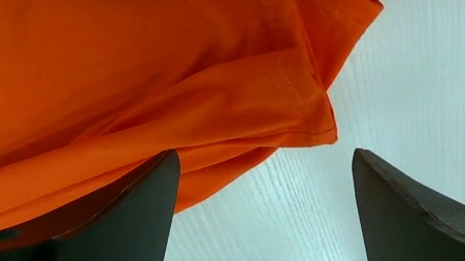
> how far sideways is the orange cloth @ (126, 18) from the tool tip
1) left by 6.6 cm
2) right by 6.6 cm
1)
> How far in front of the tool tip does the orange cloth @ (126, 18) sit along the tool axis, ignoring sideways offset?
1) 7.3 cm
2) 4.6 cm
1)
